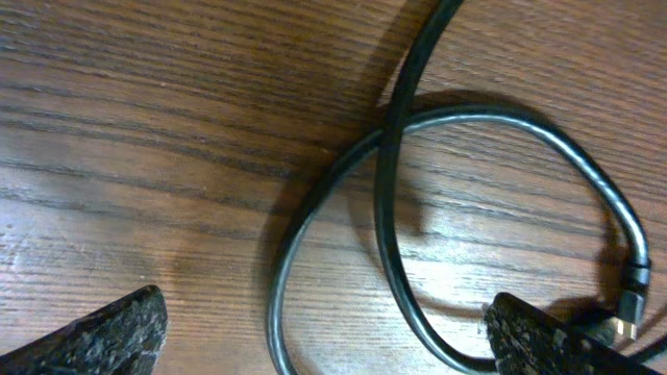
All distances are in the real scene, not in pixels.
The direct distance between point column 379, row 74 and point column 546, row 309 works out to 0.119 m.
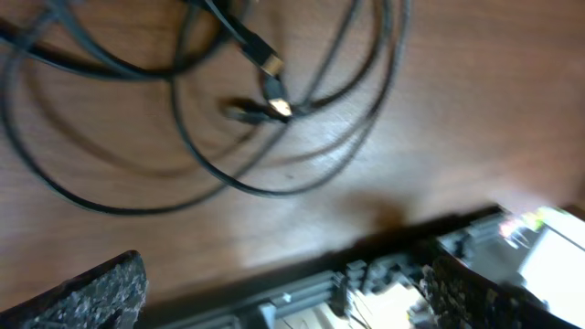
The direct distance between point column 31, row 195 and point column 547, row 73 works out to 0.551 m.
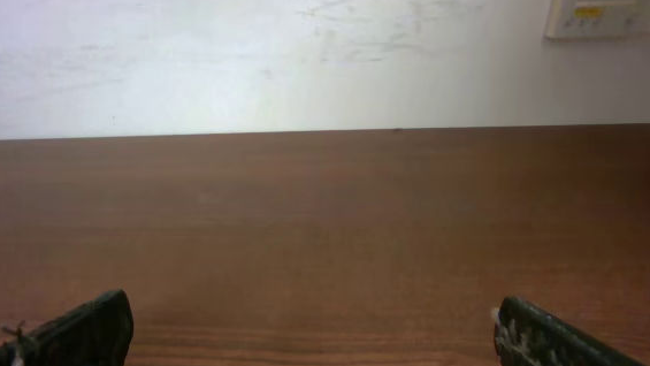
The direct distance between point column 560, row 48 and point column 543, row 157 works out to 0.177 m.
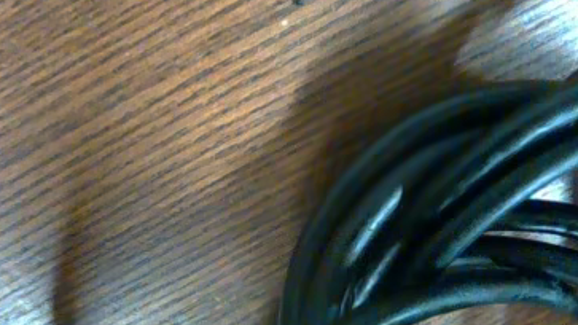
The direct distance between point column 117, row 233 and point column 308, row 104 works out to 0.043 m.
